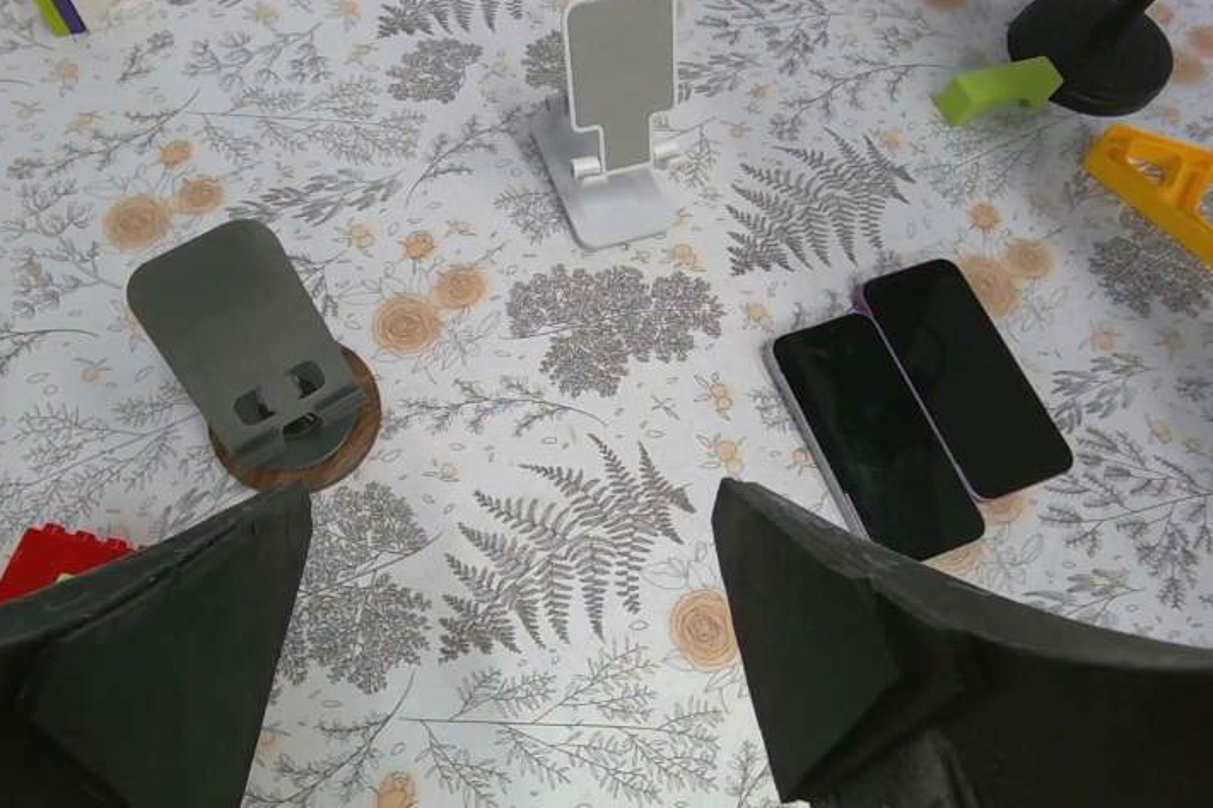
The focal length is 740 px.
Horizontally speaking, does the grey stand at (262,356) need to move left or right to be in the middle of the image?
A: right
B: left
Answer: A: right
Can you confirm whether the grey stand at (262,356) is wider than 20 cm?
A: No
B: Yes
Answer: A: No
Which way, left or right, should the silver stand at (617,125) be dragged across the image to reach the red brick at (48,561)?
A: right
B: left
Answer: B: left
